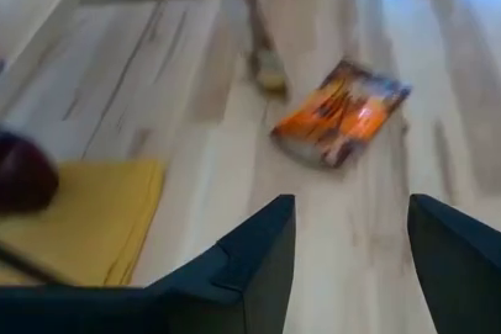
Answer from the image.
Tell me the gap between the fingertips and the yellow cloth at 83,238. Roughly is fine.
Answer:
About 11 inches straight-line.
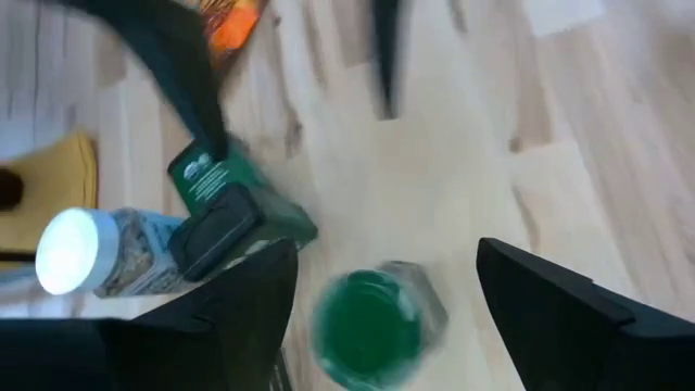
Tell me the gap between the fingertips and the jar at 102,251. Roughly is fine.
Answer:
About 6 inches straight-line.
